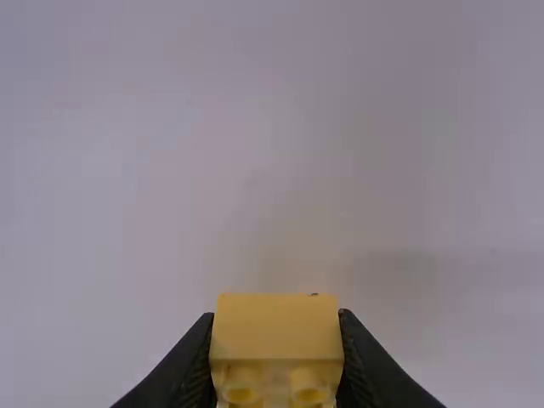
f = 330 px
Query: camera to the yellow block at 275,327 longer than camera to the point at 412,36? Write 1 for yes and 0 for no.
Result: 0
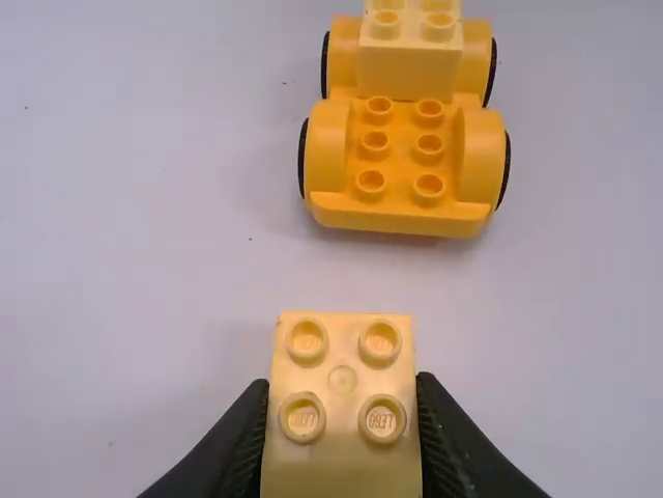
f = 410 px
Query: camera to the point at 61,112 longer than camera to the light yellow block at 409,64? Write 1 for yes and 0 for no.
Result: 1
